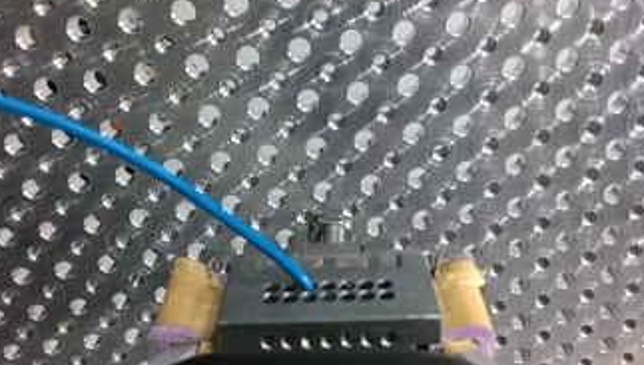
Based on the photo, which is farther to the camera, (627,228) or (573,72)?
(627,228)

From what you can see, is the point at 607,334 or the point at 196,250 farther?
the point at 607,334

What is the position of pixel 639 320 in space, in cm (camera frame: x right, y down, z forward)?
(14.8, 6.4, 28.2)

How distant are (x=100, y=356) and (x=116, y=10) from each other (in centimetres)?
16.1

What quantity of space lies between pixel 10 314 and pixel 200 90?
0.465 feet

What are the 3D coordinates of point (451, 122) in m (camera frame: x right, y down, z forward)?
(0.052, -0.024, 0.240)

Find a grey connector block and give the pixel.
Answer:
[331, 302]

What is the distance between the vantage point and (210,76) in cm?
23.1

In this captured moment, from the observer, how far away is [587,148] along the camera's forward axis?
0.247 meters

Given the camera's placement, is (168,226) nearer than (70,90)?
No

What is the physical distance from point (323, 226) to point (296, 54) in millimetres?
71

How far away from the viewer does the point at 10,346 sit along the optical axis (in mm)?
283

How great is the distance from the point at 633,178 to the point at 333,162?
0.125m

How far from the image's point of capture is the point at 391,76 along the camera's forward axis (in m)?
0.232

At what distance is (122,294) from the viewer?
0.270 m

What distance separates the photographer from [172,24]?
0.223 meters

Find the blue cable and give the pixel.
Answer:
[90,134]

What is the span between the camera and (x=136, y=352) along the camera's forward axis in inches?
11.14

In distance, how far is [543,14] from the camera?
0.224m
